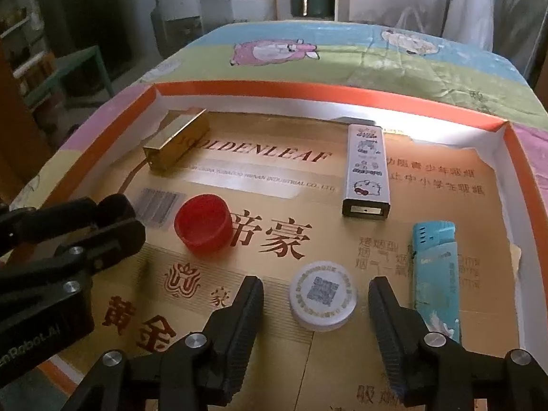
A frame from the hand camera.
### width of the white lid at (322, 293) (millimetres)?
28 mm

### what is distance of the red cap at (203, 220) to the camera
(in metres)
0.145 m

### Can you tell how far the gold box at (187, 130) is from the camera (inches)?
7.6 in

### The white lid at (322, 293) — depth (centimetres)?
11.8 cm

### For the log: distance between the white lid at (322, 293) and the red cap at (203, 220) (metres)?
0.073 m

